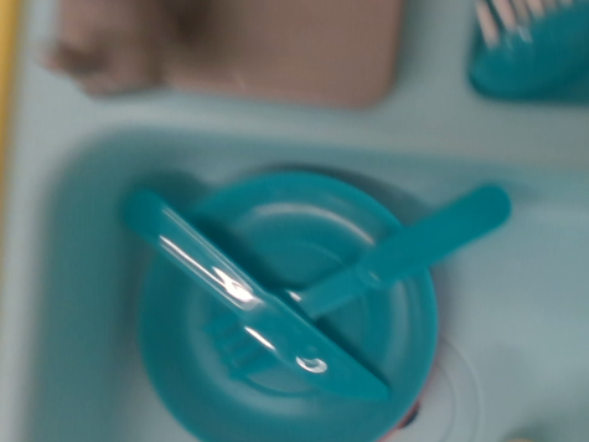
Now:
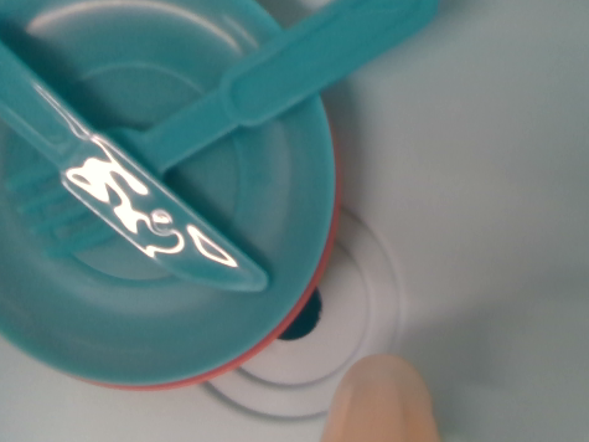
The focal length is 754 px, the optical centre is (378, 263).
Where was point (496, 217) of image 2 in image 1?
[546, 342]
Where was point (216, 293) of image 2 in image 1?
[350, 402]
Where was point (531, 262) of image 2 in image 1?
[571, 374]
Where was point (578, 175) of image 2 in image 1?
out of view
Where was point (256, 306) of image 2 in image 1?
[379, 411]
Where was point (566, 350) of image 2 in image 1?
out of view
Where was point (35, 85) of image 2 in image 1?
[229, 263]
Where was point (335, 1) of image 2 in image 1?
[440, 209]
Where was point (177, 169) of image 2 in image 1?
[324, 316]
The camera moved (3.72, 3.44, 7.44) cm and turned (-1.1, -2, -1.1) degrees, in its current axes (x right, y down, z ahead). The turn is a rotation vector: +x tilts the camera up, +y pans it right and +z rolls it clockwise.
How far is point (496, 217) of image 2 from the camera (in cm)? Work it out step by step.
Match in image 1: (546, 342)
Lens distortion: small
With the camera's turn undone = (546, 342) rotated by (1.1, 2, 1.1) degrees = (572, 331)
Disparity in y = 331 - 217 = 114 px
Pixels from centre = 331 - 263 = 68 px
Depth = (focal length · move down - pixels from centre · move ahead) / disparity = (754 · 3.44 - 68 · 7.44) / 114 = (2593.76 - 505.92) / 114 = 2087.84 / 114 = 18.3 cm
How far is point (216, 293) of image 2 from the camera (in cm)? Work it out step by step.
Match in image 1: (350, 402)
Lens distortion: small
With the camera's turn undone = (350, 402) rotated by (1.1, 2, 1.1) degrees = (374, 387)
Disparity in x = 374 - 216 = 158 px
Pixels from centre = 374 - 378 = -4 px
Depth = (focal length · move right - pixels from centre · move ahead) / disparity = (754 · 3.72 - (-4) · 7.44) / 158 = (2804.88 - (-29.76)) / 158 = 2834.64 / 158 = 17.9 cm
